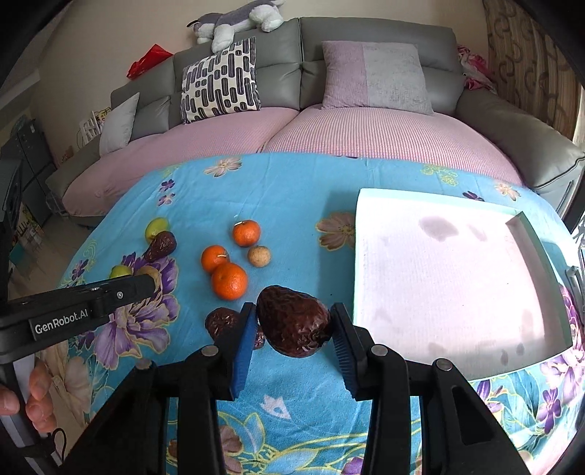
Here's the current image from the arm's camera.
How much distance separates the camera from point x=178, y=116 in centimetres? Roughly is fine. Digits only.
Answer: 98
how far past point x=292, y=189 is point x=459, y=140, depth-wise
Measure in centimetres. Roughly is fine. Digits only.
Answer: 7
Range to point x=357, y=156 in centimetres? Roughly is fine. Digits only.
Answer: 45
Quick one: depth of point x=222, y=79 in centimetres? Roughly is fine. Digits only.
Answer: 70
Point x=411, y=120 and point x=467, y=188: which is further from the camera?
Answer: point x=411, y=120
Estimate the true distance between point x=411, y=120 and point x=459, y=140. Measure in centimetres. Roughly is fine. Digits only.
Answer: 16
